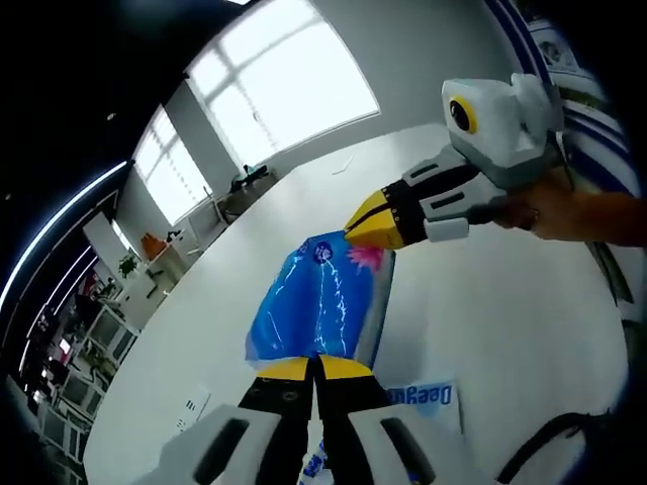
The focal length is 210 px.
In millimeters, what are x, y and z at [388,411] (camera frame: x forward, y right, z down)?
(55, 23, 53)

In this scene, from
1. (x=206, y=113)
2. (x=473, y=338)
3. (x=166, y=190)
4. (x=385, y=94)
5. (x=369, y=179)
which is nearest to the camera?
(x=473, y=338)

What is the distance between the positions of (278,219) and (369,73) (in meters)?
1.907

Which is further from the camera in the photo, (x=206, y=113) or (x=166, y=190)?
(x=166, y=190)

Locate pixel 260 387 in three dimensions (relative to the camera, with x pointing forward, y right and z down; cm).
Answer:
(7.3, -2.5, 5.5)

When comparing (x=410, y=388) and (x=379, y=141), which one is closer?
(x=410, y=388)

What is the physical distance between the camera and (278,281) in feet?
0.529

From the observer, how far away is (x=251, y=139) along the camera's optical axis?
2349 millimetres

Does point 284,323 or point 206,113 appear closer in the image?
point 284,323

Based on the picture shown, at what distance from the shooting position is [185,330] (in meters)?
0.419

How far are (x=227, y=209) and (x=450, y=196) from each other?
269.7 cm

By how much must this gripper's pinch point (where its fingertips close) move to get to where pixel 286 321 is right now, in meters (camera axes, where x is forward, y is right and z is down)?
(0.011, -0.020, -0.005)

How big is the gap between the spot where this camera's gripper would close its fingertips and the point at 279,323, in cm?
2.7

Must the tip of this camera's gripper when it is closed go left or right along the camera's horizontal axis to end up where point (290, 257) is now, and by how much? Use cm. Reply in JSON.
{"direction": "left", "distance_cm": 2.4}

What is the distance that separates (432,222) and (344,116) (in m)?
2.308

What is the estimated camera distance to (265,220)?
77.1 cm

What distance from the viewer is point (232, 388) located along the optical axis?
244 mm

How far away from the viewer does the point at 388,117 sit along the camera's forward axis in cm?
173.6

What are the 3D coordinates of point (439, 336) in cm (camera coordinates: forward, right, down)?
(19.1, 12.7, 9.0)

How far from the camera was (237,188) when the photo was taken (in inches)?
90.55

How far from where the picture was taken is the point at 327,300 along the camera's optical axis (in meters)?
0.147

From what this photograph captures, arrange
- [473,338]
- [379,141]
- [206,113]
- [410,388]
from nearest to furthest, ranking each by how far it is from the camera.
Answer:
1. [410,388]
2. [473,338]
3. [379,141]
4. [206,113]

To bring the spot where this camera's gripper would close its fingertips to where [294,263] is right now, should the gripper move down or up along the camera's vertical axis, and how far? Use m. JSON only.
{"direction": "up", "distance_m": 0.043}

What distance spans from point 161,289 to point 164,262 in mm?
395

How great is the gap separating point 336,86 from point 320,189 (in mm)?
1775

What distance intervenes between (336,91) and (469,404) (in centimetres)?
245.2

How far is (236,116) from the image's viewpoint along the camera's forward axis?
2162 mm
